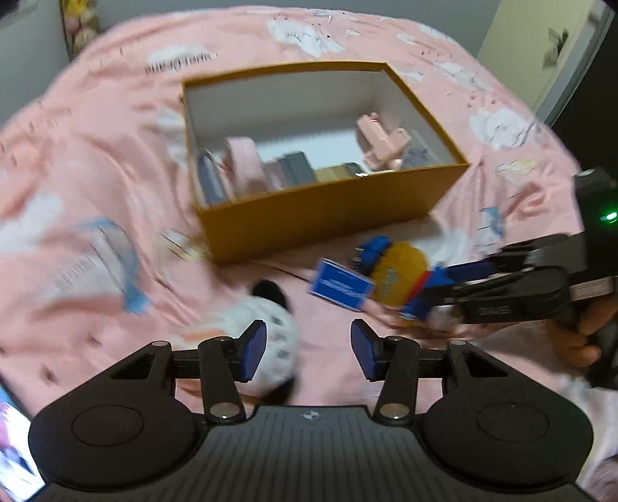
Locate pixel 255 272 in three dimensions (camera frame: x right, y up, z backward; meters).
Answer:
(-0.059, -0.015, -0.306)

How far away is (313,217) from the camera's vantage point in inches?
10.91

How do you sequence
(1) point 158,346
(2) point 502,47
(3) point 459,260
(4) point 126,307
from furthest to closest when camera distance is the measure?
(2) point 502,47 > (3) point 459,260 > (4) point 126,307 > (1) point 158,346

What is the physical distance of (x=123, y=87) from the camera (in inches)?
15.47

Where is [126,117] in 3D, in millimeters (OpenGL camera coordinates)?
(-255, 195, -305)

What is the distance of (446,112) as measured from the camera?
43.7 centimetres

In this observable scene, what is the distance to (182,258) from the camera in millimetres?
289

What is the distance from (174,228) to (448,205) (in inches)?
14.13

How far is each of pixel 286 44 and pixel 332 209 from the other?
1.929 ft

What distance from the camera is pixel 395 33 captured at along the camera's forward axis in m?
0.901

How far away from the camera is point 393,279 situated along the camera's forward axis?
0.278m

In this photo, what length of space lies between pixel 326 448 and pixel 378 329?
0.256 metres

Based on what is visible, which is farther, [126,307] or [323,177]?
[323,177]

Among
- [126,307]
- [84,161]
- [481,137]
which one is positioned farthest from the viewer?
[481,137]

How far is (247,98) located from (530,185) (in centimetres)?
42.2

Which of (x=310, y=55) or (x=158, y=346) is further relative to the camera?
(x=310, y=55)

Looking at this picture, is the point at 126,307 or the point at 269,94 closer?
the point at 126,307

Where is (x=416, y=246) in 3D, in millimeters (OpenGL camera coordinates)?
(134, 15, -349)

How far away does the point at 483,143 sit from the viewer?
42.1cm

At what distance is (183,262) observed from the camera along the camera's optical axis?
288 mm

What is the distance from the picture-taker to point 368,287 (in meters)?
0.293

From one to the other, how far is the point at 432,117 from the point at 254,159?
0.238 meters

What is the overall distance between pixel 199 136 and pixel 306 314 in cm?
29.7
